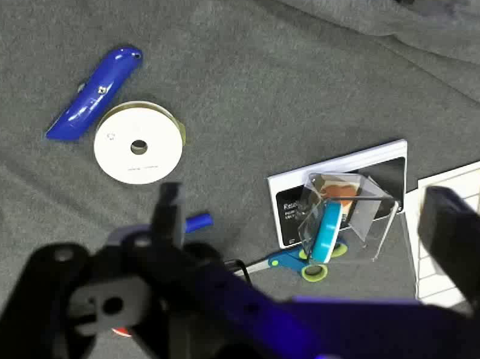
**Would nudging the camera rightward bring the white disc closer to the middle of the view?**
No

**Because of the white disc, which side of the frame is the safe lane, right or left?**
Right

